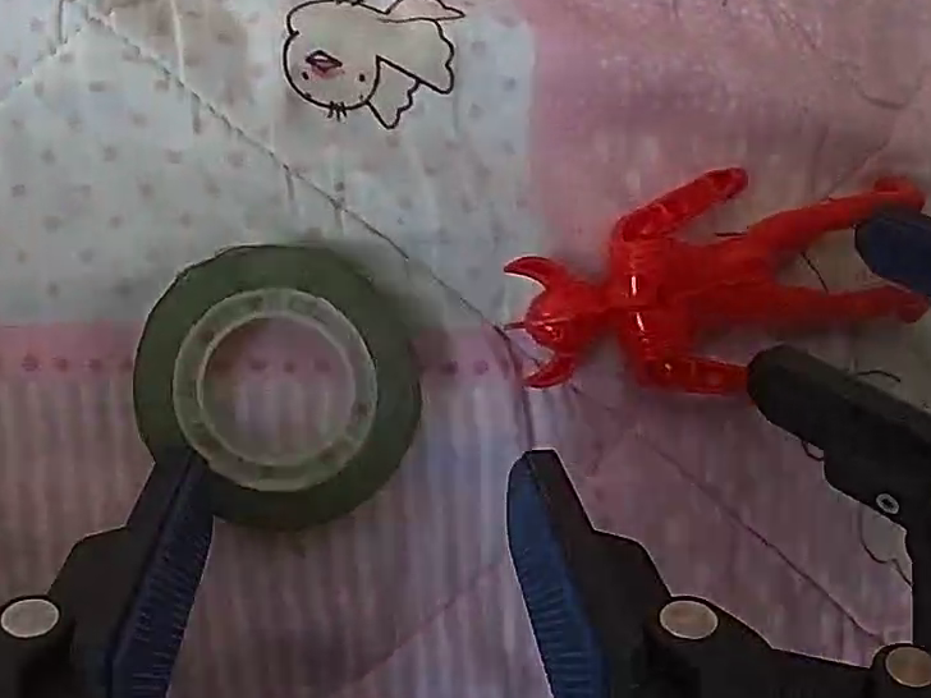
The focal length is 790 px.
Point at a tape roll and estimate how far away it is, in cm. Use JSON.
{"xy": [247, 283], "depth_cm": 13.3}
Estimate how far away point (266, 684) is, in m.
0.125
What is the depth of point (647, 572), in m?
0.089
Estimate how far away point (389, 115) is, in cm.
14.4
